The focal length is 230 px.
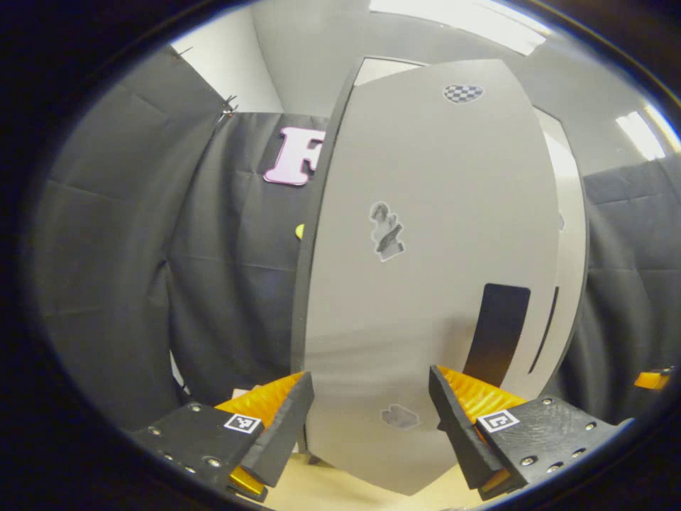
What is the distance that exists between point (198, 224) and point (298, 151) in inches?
19.94

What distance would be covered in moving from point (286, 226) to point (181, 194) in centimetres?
48.4

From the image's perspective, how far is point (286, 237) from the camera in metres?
0.784

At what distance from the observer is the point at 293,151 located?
2.687 feet

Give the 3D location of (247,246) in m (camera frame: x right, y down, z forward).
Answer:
(-0.333, -0.036, 0.765)

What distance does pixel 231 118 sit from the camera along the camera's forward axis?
0.808m

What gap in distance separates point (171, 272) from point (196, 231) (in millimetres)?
211

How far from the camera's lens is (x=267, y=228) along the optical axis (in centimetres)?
77.9

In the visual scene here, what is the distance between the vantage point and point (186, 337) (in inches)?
26.99

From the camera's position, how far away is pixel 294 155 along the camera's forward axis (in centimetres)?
81.7

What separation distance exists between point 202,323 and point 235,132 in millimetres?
911

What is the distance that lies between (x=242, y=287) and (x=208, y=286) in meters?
0.143

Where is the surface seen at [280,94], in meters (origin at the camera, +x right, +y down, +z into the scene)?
(-0.739, -2.034, 1.852)

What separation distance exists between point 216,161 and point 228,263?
0.492 m

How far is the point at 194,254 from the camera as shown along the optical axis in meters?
0.728

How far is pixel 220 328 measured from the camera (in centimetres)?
71.9

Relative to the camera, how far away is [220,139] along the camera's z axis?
0.786 m

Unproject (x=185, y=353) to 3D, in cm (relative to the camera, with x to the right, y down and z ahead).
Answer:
(-64.3, 43.9, 67.4)
